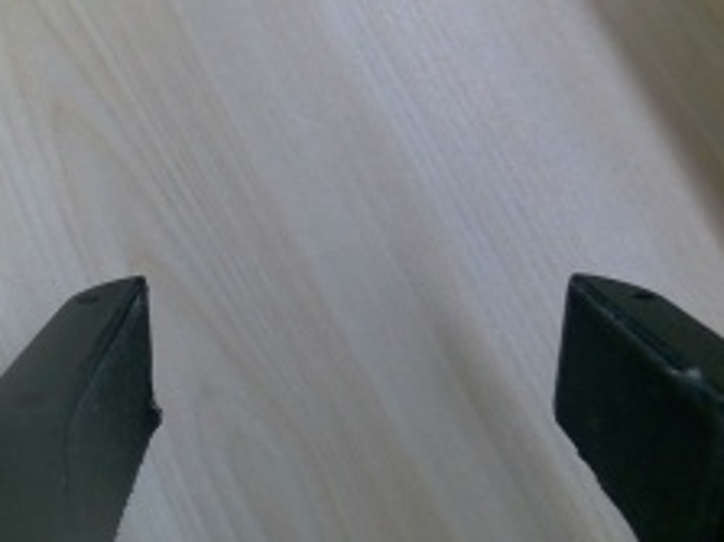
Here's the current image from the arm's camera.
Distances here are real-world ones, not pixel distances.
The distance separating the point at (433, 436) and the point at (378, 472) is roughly sixteen millimetres.
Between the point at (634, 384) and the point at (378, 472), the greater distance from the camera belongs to the point at (378, 472).
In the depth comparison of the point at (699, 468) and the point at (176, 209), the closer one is the point at (699, 468).
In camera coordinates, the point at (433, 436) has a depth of one hundred sixty-six millimetres.
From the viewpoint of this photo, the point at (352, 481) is one hundred sixty-seven millimetres away.
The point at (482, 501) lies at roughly one hundred sixty-five millimetres from the camera.
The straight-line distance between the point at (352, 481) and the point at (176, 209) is seventy-nine millimetres.
